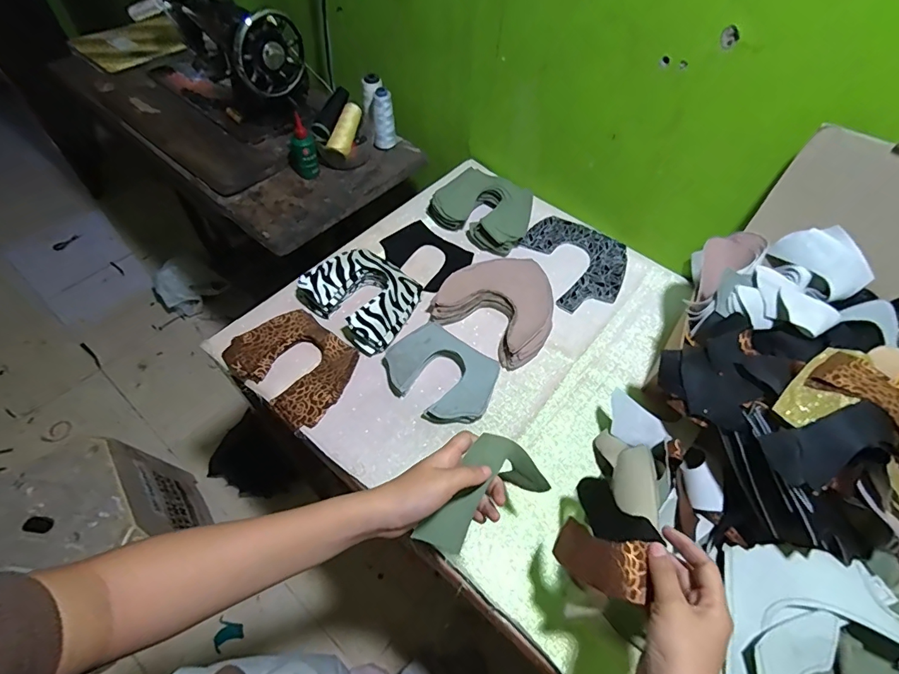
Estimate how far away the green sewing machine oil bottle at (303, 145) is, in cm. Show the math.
Opposite edges: (297, 112), (303, 178)
Actual size: about 12.5 cm
Size in pixels = sqrt((303 - 297)^2 + (178 - 112)^2) = 66 px
Focal length: about 450 px
Distance = focal length * actual size / size in pixels = 450 * 12.5 / 66 = 85.2 cm
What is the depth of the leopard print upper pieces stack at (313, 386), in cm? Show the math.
Opposite edges: (235, 336), (324, 415)
Actual size: about 16.9 cm
Size in pixels = sqrt((324 - 235)^2 + (415 - 336)^2) = 119 px
Distance = focal length * actual size / size in pixels = 450 * 16.9 / 119 = 63.9 cm
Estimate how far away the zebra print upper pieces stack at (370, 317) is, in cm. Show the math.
Opposite edges: (311, 268), (397, 335)
Actual size: about 16.9 cm
Size in pixels = sqrt((397 - 311)^2 + (335 - 268)^2) = 109 px
Distance = focal length * actual size / size in pixels = 450 * 16.9 / 109 = 69.8 cm
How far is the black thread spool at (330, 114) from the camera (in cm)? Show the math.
Opposite edges: (342, 86), (316, 137)
Actual size: about 11.1 cm
Size in pixels = sqrt((342 - 316)^2 + (137 - 86)^2) = 57 px
Distance = focal length * actual size / size in pixels = 450 * 11.1 / 57 = 87.6 cm
